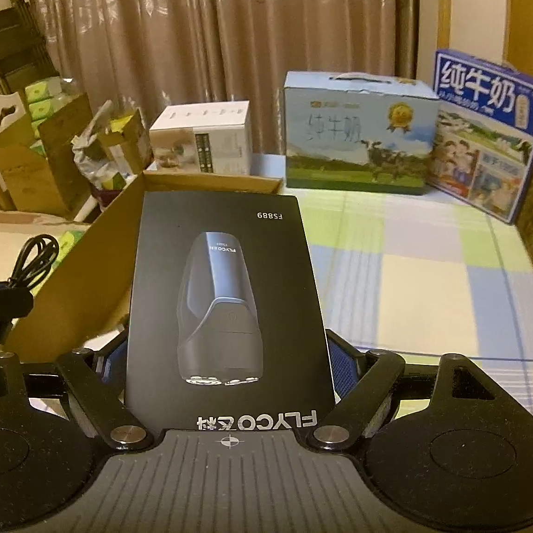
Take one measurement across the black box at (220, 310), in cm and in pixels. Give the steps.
Real size ≈ 6.8 cm
Edges: (130, 314), (319, 306)
Apparent size = √((319 - 130)² + (314 - 306)²) = 189 px
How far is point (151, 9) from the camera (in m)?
1.264
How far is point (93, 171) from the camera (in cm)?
114.9
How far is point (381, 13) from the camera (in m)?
1.007
